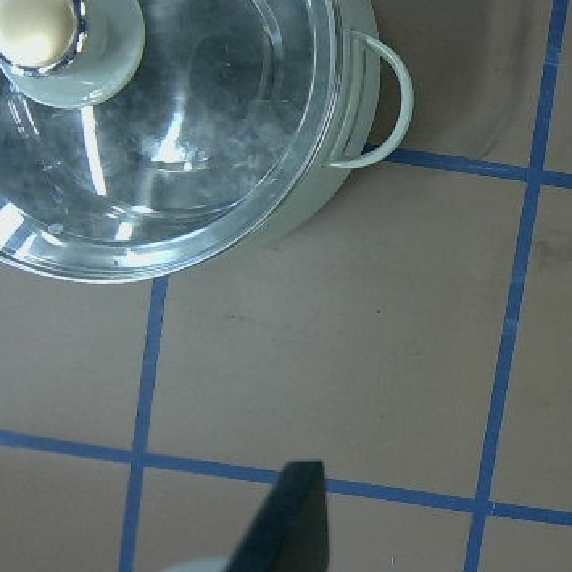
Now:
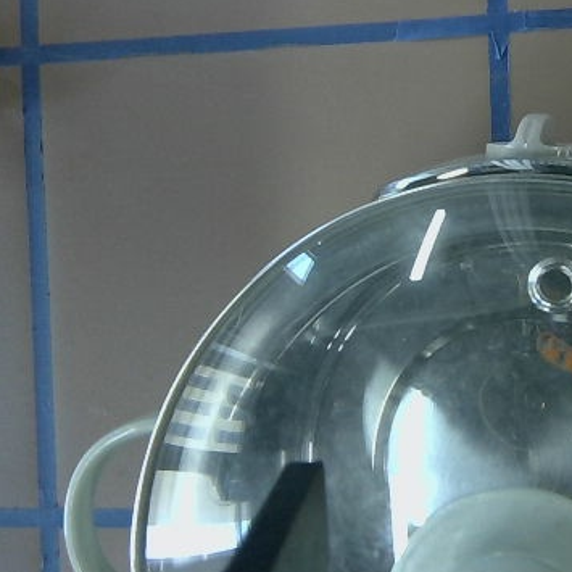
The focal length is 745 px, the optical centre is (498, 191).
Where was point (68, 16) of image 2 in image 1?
out of view
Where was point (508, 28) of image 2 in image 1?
out of view
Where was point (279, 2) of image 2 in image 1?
out of view
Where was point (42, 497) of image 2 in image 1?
out of view
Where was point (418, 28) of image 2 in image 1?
out of view
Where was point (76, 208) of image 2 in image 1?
out of view
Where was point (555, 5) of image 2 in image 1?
out of view
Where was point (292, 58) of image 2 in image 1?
out of view
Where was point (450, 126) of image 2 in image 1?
out of view
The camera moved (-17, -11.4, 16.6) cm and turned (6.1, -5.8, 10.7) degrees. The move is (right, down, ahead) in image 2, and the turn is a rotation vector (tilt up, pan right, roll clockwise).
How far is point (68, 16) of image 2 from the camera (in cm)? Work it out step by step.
Same point in image 1: out of view, so can't triangulate
Depth ≈ 38.5 cm
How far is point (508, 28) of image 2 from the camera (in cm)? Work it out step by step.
Same point in image 1: out of view, so can't triangulate
Depth ≈ 36.5 cm
